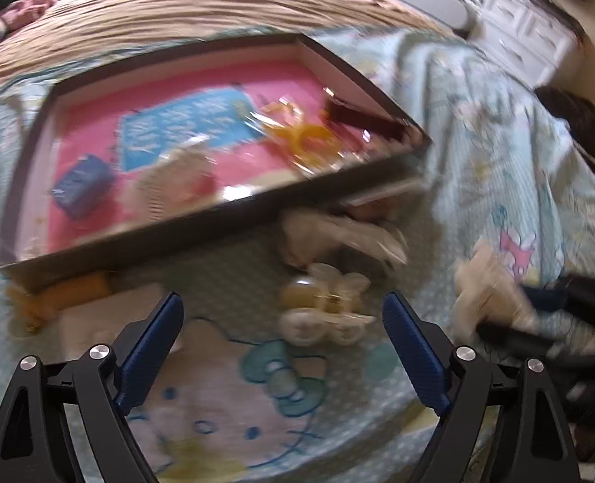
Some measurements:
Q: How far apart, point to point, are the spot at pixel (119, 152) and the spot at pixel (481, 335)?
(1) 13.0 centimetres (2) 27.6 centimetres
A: (2)
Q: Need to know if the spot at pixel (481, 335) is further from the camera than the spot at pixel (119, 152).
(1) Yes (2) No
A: (2)
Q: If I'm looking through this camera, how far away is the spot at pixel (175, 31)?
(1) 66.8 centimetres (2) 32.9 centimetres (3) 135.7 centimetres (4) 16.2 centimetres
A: (2)
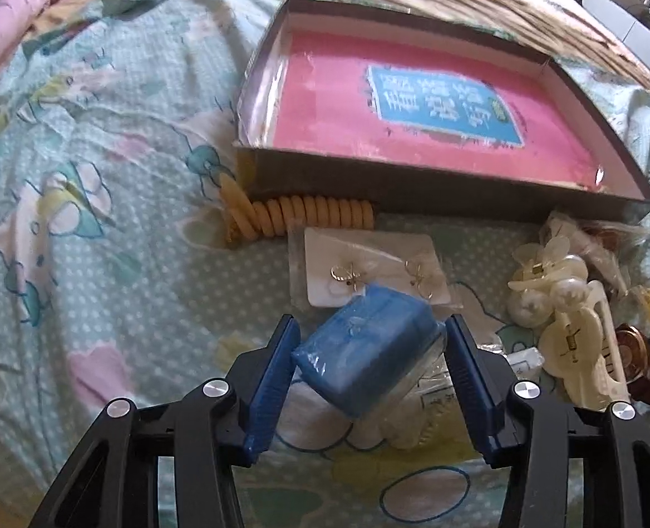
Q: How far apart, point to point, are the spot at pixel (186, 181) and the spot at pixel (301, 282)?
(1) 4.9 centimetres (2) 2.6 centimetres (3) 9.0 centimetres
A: (3)
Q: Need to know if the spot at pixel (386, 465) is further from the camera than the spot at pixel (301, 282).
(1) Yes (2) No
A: (2)
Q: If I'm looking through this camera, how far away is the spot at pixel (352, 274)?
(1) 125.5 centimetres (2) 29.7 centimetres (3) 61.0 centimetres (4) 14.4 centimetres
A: (4)
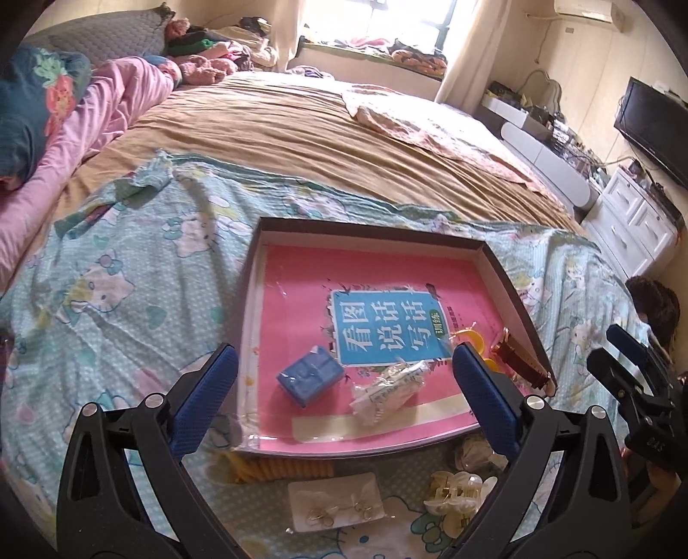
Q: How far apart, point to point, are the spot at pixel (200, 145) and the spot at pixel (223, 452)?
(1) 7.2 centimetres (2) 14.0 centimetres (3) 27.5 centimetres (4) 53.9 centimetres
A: (4)
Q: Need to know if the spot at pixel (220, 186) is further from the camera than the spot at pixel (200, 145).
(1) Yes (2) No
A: (2)
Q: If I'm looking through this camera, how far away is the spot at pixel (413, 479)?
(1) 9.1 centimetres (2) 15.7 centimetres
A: (2)
